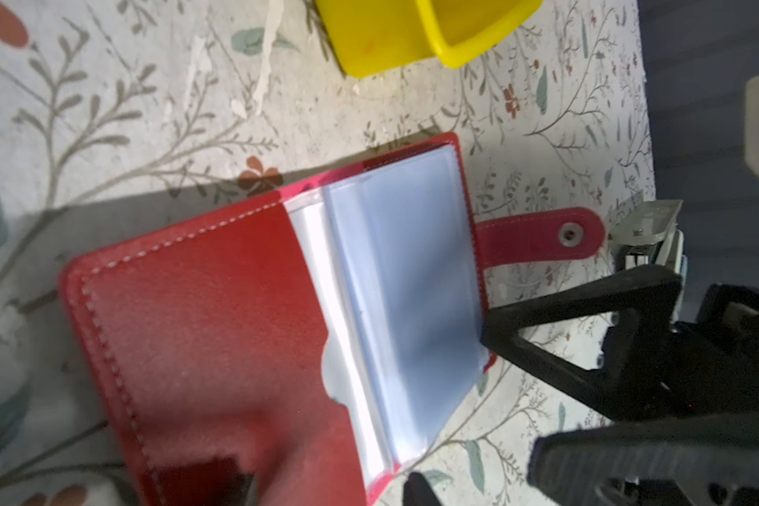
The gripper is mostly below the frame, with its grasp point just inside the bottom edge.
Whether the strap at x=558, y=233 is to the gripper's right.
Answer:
yes
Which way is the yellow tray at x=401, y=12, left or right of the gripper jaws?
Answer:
right
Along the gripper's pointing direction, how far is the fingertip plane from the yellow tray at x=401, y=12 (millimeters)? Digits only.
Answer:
65
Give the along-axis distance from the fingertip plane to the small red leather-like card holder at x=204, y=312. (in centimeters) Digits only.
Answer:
1.8
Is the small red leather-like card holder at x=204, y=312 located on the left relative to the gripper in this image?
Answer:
yes
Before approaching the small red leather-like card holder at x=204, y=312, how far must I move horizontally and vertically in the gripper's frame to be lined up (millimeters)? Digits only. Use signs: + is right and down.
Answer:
(-27, -37)
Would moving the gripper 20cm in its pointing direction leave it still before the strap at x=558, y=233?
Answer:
no
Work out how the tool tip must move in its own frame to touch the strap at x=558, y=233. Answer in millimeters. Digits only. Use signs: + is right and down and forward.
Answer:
(101, -21, 99)
